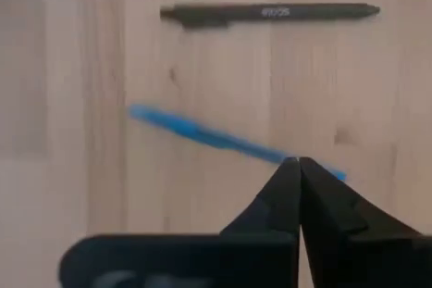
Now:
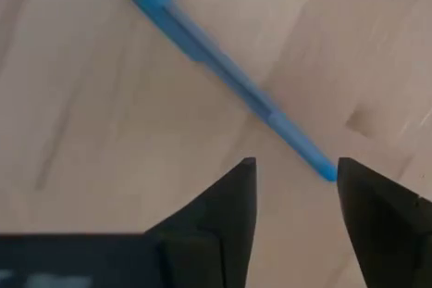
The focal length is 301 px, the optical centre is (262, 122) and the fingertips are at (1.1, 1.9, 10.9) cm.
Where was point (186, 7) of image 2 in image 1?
[205, 122]
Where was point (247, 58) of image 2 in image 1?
[251, 132]
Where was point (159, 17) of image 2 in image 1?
[194, 135]
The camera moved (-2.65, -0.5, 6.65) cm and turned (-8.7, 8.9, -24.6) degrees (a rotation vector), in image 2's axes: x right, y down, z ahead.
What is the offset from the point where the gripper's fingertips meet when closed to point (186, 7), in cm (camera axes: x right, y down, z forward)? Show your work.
In image 1: (205, 122)
Lens distortion: small
Without the rotation = (205, 122) rotated by (8.7, -8.9, 24.6) degrees = (170, 41)
Disparity in y = 41 - 7 = 34 px
Pixels from centre = 41 - 122 = -81 px
Depth = (focal length * move down - pixels from centre * move ahead) / disparity = (301 * (-0.5) - (-81) * 6.65) / 34 = (-150.5 - (-538.65)) / 34 = 388.15 / 34 = 11.4 cm
Right of the camera = (x - centre x) * depth / focal length = (186 - 262) * 11.4 / 301 = -2.9 cm
Down from the camera = (y - centre y) * depth / focal length = (7 - 122) * 11.4 / 301 = -4.4 cm
From the fingertips = (right, down, depth) - fingertips = (-2.9, -4.4, 11.4) - (1.1, 1.9, 10.9) = (-4.0, -6.3, 0.5) cm
Would closing now pinch that exact spot? no
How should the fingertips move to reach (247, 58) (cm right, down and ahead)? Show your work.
In image 1: (251, 132)
Lens distortion: small
Without the rotation = (251, 132) rotated by (8.7, -8.9, 24.6) degrees = (211, 71)
Disparity in x = 211 - 247 = -36 px
Pixels from centre = 211 - 262 = -51 px
Depth = (focal length * move right - pixels from centre * move ahead) / disparity = (301 * (-2.65) - (-51) * 6.65) / (-36) = (-797.65 - (-339.15)) / (-36) = -458.5 / (-36) = 12.7 cm
Right of the camera = (x - centre x) * depth / focal length = (247 - 262) * 12.7 / 301 = -0.6 cm
Down from the camera = (y - centre y) * depth / focal length = (58 - 122) * 12.7 / 301 = -2.7 cm
From the fingertips = (right, down, depth) - fingertips = (-0.6, -2.7, 12.7) - (1.1, 1.9, 10.9) = (-1.7, -4.6, 1.8) cm
Would closing now pinch that exact spot? no
